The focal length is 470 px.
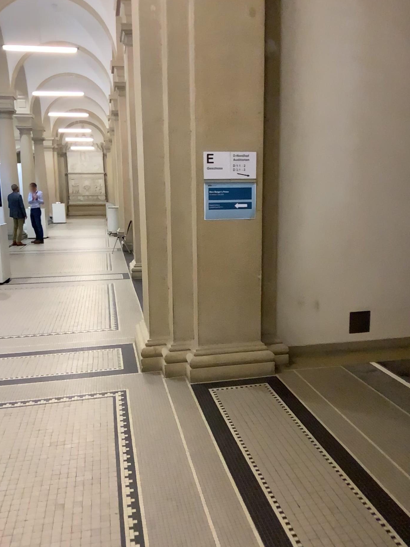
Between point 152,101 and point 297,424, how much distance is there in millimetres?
2674

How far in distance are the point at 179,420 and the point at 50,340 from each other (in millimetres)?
2181

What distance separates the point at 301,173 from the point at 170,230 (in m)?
1.26

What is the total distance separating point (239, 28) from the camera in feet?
11.5

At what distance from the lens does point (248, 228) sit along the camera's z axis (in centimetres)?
377

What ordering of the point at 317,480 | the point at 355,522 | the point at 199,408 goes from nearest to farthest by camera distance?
the point at 355,522 < the point at 317,480 < the point at 199,408

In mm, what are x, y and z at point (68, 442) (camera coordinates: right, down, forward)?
(-843, 1041, 2916)

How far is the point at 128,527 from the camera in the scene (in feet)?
7.13

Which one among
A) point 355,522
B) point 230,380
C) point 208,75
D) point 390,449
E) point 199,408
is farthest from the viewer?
point 230,380

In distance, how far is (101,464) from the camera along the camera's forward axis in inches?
105

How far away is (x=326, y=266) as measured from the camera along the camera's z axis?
14.1ft

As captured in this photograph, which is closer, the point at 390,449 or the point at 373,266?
the point at 390,449

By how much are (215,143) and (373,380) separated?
2245mm

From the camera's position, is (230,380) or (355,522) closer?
(355,522)

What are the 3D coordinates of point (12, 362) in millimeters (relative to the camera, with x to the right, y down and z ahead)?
(-1731, 798, 4262)

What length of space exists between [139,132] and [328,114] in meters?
1.63

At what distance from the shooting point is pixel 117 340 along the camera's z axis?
4802 millimetres

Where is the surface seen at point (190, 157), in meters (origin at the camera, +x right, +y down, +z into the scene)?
(-0.11, -0.91, 3.74)

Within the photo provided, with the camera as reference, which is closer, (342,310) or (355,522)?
(355,522)

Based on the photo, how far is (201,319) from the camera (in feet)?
12.7

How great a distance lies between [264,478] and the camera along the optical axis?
2524mm

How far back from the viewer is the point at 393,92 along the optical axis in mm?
4169

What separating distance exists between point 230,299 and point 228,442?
50.3 inches
